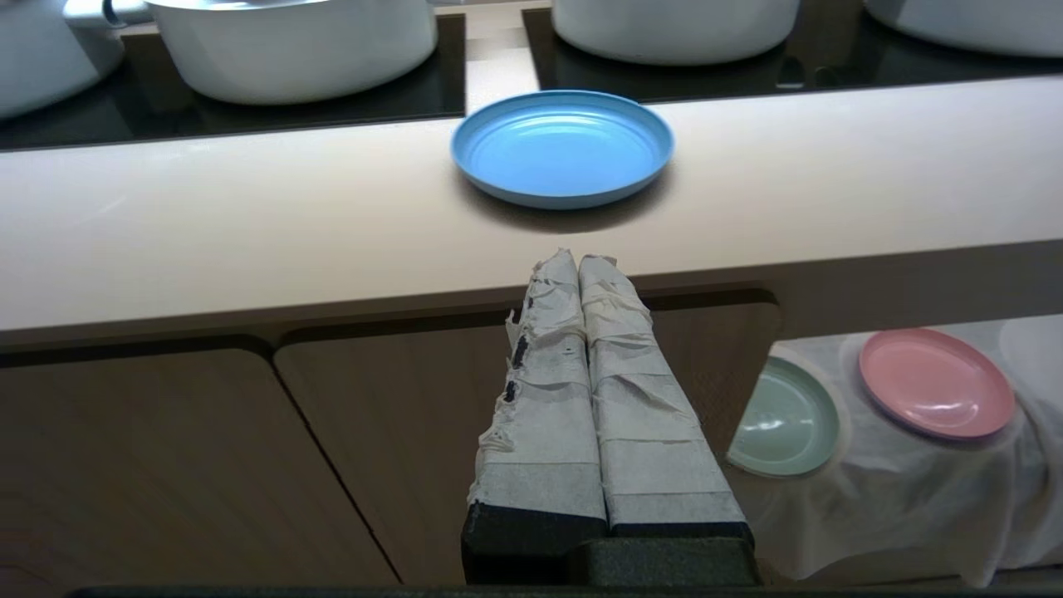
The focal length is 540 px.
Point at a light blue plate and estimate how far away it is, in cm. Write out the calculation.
Location: (561, 147)
Edge pixels: (450, 150), (674, 150)
Apparent span = 674 - 450 = 224 px
Physical span: about 19.6 cm
Distance from the camera = focal length * physical span / apparent span = 540 * 19.6 / 224 = 47.2 cm
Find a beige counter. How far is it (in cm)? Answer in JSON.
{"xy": [208, 216], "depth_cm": 46.6}
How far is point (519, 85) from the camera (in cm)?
62.3
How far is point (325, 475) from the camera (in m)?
0.537
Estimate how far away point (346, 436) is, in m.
0.492
